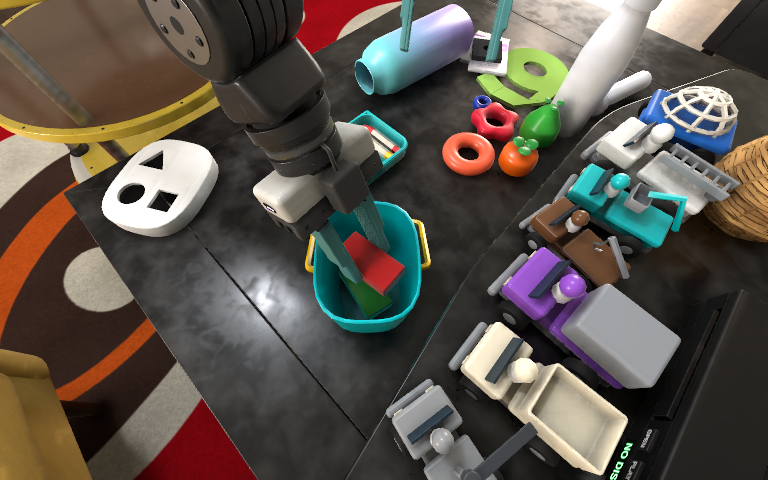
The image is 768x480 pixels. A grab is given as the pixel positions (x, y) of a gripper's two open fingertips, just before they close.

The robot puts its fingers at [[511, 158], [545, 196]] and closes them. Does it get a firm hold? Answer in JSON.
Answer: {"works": false, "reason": "finger_hits_object"}

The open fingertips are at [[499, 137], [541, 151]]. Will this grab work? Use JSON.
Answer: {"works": false, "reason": "slips"}

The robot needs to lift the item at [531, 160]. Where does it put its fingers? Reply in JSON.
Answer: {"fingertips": [[494, 154], [540, 167]]}

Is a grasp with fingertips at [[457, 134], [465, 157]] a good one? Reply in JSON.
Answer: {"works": true}

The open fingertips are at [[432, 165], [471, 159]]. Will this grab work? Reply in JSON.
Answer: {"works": true}

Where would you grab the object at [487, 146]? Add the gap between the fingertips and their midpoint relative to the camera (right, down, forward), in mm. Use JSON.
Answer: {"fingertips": [[441, 174], [466, 157]], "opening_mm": 61, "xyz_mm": [124, -131, 570]}

